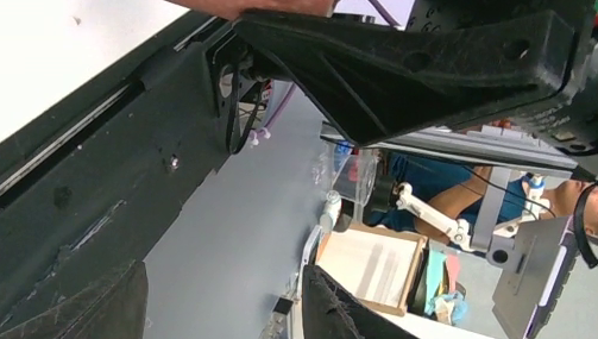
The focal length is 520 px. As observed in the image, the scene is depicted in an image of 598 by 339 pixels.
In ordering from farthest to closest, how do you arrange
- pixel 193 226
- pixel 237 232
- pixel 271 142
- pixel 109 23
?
1. pixel 271 142
2. pixel 237 232
3. pixel 193 226
4. pixel 109 23

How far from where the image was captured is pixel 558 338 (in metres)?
2.90

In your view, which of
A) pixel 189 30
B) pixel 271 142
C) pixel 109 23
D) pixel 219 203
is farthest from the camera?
pixel 271 142

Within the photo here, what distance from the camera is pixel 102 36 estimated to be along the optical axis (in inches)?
13.16

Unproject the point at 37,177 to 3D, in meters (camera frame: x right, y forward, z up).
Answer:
(-0.161, 0.302, -0.005)

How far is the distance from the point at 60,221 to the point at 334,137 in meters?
0.64

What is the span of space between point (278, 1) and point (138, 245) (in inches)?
10.94

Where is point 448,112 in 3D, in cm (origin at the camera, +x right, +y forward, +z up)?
(5.4, 19.6, 2.0)

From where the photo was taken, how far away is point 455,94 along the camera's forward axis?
0.19 meters

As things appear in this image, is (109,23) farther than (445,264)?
No

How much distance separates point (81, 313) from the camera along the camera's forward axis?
94 mm

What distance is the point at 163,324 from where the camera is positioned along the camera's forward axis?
1.593ft

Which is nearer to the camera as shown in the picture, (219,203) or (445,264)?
(219,203)

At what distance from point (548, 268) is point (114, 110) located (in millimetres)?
593

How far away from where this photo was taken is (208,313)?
59.0cm

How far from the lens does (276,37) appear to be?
0.21m

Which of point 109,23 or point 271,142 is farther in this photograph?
point 271,142

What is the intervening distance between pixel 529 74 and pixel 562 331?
126.37 inches

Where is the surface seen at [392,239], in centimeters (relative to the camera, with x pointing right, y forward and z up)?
(55.2, 312.8, -42.3)

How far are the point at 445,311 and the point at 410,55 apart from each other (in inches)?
116.66

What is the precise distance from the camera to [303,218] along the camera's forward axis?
91.0 cm

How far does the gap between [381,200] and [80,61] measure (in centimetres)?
134.7

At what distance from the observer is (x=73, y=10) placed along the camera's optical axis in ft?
1.00
